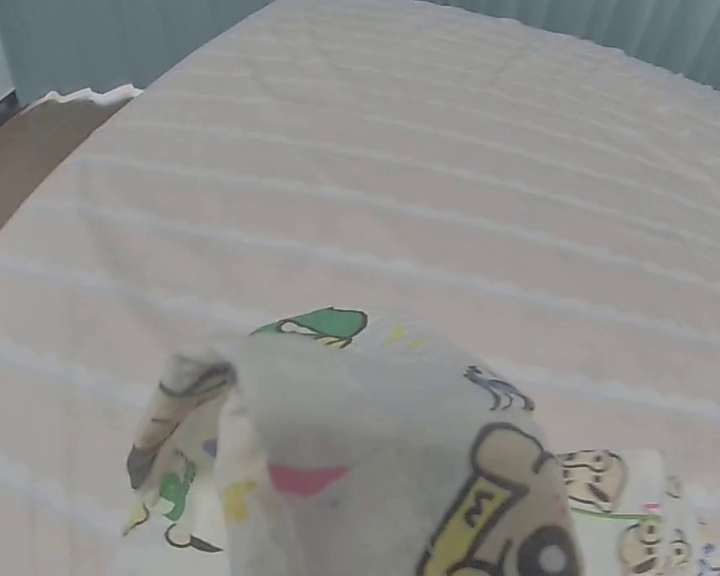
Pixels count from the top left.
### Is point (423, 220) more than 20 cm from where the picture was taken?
yes

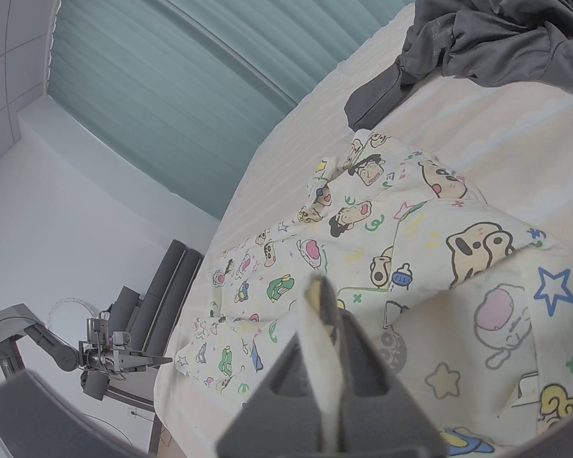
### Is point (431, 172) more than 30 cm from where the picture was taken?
no

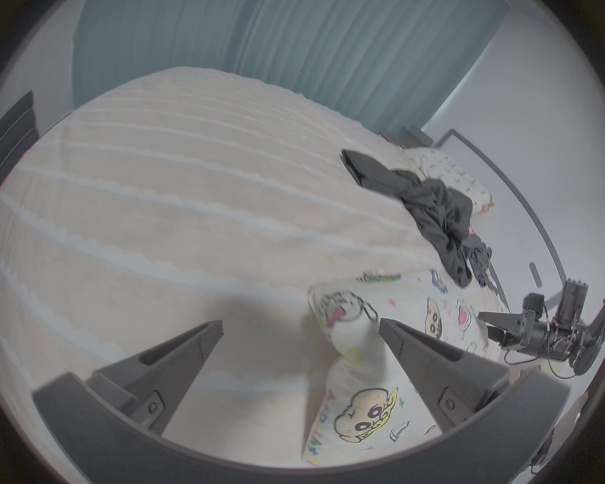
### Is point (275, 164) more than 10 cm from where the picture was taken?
yes

